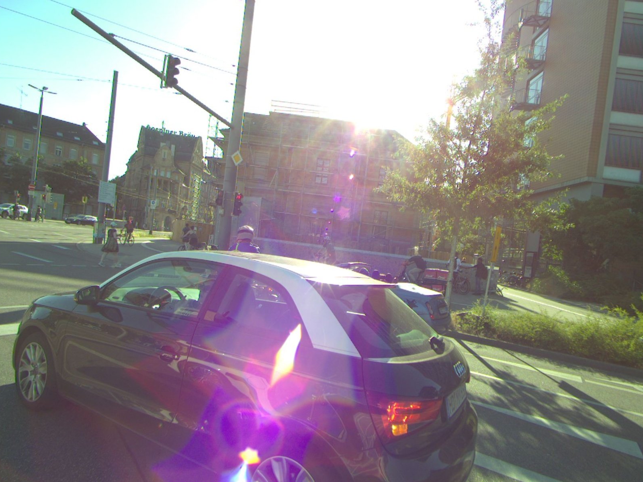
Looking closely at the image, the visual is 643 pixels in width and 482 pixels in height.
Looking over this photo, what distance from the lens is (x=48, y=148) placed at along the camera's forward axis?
7935 cm

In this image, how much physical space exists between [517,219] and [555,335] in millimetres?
2564

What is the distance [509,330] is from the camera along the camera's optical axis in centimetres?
908

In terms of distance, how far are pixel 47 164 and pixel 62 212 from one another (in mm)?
20163

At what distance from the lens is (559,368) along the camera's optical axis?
7335 millimetres

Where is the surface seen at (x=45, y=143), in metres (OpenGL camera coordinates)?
(-54.93, 18.67, -78.99)

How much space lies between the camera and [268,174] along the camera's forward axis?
39004mm

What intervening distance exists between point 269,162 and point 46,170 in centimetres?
5639

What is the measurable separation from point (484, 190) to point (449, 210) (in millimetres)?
1884

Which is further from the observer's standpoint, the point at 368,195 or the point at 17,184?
the point at 17,184

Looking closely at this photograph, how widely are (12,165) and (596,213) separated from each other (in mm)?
92217

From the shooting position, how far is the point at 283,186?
3859 centimetres

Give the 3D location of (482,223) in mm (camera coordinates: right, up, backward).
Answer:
(3935, 419, -9772)

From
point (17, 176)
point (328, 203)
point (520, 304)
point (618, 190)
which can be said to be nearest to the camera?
point (520, 304)

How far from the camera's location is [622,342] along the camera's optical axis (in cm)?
822

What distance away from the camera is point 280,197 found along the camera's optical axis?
1533 inches

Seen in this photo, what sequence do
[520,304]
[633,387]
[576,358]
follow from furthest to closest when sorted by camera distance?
[520,304] → [576,358] → [633,387]

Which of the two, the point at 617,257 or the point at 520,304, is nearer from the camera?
the point at 520,304

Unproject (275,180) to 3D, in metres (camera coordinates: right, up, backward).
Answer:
(-4.57, 5.72, -38.97)

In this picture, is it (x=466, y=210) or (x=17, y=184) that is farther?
(x=17, y=184)

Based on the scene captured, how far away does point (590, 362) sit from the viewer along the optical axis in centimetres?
789

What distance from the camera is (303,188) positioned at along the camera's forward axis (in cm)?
3751

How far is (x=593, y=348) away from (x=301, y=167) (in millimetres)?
32154
